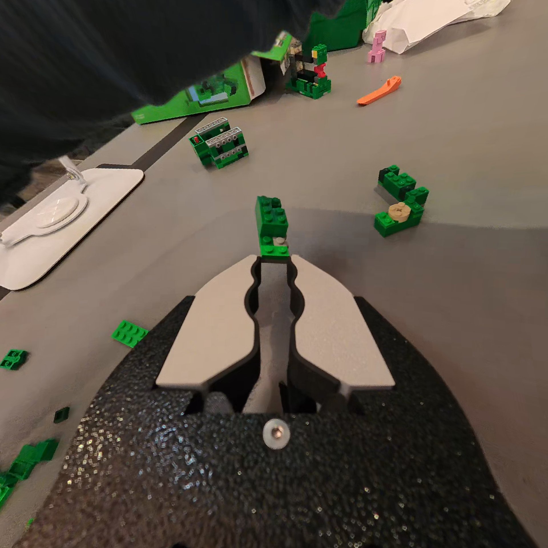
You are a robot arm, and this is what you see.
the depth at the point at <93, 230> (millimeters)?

Around 299 millimeters.

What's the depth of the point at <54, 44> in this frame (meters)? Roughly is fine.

0.08 meters from the camera.

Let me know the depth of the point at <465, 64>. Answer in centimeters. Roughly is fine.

It's 34 centimeters away.

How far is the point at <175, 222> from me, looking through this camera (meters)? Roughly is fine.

Depth: 0.27 meters.

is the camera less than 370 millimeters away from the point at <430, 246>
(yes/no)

Yes

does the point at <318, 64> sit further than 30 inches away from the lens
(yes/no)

No

